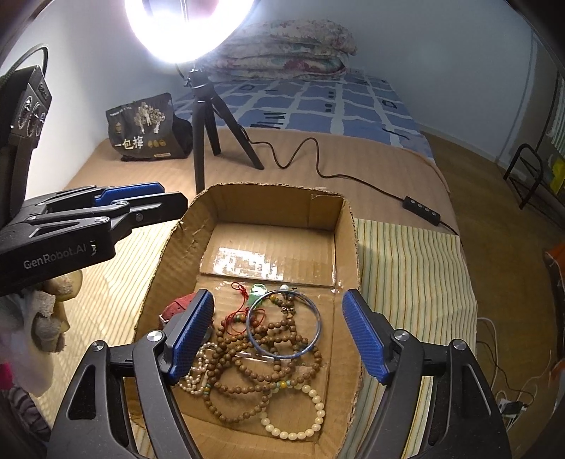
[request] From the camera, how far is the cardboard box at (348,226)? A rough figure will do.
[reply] About 21 centimetres from the camera.
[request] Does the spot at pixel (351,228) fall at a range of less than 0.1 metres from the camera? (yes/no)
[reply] no
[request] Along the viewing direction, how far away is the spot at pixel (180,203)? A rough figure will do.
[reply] 13 centimetres or so.
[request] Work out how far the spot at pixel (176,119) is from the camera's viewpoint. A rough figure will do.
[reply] Around 34 centimetres.
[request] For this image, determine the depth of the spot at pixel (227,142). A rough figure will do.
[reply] Looks like 43 centimetres.
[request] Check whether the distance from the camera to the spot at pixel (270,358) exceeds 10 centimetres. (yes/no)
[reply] yes
